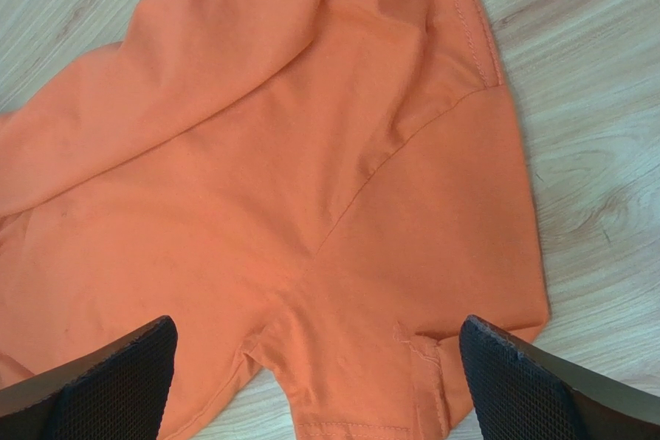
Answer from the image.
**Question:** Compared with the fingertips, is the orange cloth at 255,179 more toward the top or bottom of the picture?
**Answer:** Top.

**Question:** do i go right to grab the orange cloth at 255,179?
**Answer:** No.

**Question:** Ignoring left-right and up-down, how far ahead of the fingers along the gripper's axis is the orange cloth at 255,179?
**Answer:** 157 millimetres.

